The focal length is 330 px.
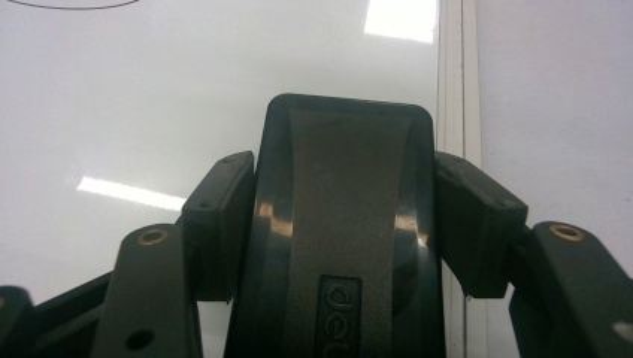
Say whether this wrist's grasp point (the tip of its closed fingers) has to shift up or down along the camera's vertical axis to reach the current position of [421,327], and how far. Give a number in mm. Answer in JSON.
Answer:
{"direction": "down", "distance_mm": 26}

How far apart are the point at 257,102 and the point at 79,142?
73 mm

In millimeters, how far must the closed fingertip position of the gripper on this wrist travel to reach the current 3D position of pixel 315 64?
70

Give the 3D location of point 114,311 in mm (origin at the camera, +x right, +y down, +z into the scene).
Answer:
(-31, 20, 49)

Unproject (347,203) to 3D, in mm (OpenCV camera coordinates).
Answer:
(8, 6, 81)

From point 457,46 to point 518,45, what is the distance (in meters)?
0.039

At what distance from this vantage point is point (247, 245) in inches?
3.15

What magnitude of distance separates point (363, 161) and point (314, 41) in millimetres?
93

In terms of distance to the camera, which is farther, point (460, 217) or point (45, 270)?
point (45, 270)

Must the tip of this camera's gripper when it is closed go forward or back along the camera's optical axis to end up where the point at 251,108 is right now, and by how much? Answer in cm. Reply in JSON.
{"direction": "forward", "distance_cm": 2.7}

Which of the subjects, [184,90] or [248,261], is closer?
[248,261]

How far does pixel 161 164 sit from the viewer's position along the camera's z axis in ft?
0.420

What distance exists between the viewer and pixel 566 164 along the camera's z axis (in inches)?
5.46

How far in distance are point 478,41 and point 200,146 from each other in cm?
14.7

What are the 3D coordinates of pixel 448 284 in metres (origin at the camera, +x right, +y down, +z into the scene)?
(0.045, 0.036, 0.110)

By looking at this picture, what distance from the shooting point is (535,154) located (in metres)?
0.141

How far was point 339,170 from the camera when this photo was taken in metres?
0.085

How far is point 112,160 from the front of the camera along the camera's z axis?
0.128 metres

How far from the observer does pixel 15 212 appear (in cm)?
11.7

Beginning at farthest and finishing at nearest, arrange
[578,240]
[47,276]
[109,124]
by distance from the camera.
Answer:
[109,124], [47,276], [578,240]

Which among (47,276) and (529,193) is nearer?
(47,276)

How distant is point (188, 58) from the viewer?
0.148 m

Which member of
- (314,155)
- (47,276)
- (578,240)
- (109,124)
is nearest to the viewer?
(578,240)

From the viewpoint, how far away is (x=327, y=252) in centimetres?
7.6

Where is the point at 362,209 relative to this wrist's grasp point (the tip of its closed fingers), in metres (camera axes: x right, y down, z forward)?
(0.003, 0.001, -0.032)

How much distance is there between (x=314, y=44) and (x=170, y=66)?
0.067m

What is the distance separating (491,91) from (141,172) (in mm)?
160
